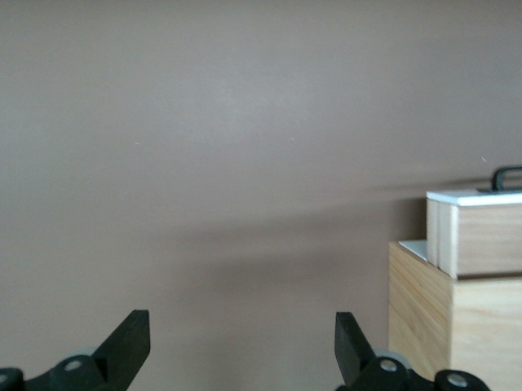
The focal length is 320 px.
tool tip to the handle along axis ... 10.8 inches
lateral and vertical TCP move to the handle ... right by 13.1 inches; up by 2.5 inches
